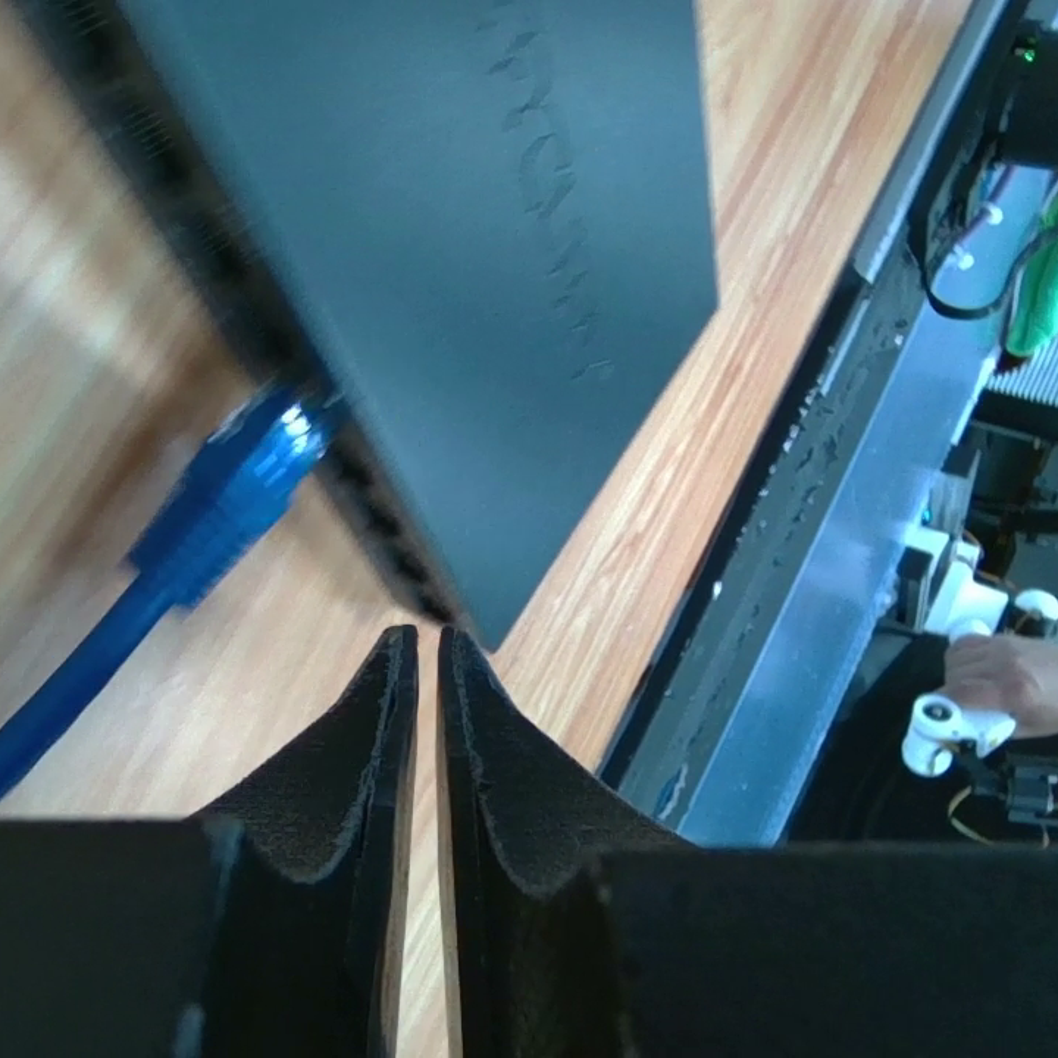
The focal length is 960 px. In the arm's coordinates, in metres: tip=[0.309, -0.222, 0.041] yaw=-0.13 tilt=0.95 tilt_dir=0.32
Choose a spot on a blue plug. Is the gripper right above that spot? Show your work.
Blue plug: pixel (241, 485)
Spot straight below the gripper: (277, 587)
Gap right in the image ≈ -0.024 m
Gap up in the image ≈ 0.036 m
Image right, in the arm's axes = (cos(yaw), sin(yaw)) = (cos(-0.13), sin(-0.13)) = (0.992, -0.130)
Image up, in the arm's axes = (-sin(yaw), cos(yaw)) = (0.130, 0.992)
Move = gap right * image right + gap up * image up = -0.024 * (0.992, -0.130) + 0.036 * (0.130, 0.992) = (-0.019, 0.039) m
New position = tip + move = (0.309, -0.222) + (-0.019, 0.039) = (0.290, -0.183) m
Distance to move = sqrt((-0.019)^2 + 0.039^2) = 0.043 m
Lined up (within 0.02 m)? 0.043 >= 0.02, so no
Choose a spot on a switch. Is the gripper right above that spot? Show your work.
Switch: pixel (494, 221)
Spot straight below the gripper: (277, 587)
Gap right in the image ≈ 0.022 m
Gap up in the image ≈ 0.062 m
Image right, in the arm's axes = (cos(yaw), sin(yaw)) = (cos(-0.13), sin(-0.13)) = (0.992, -0.130)
Image up, in the arm's axes = (-sin(yaw), cos(yaw)) = (0.130, 0.992)
Move = gap right * image right + gap up * image up = 0.022 * (0.992, -0.130) + 0.062 * (0.130, 0.992) = (0.030, 0.059) m
New position = tip + move = (0.309, -0.222) + (0.030, 0.059) = (0.339, -0.163) m
Distance to move = sqrt(0.030^2 + 0.059^2) = 0.066 m
Lined up (within 0.02 m)? 0.066 >= 0.02, so no
